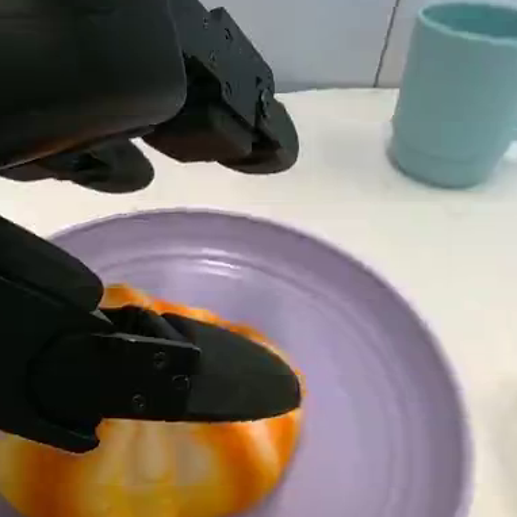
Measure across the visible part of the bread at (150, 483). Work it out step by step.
Real span ≈ 8.6 cm
Endpoints: (0, 492), (281, 476)
Span in pixels = sqrt((281 - 0)^2 + (492 - 476)^2) = 281 px
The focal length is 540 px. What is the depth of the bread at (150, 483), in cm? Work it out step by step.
Distance from the camera = focal length * real span / span in pixels = 540 * 8.6 / 281 = 16.5 cm
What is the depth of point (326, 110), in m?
0.40
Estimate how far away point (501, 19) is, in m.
0.30
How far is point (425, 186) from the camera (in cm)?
32.6
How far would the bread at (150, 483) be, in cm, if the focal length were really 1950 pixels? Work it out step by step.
Distance from the camera = focal length * real span / span in pixels = 1950 * 8.6 / 281 = 59.7 cm
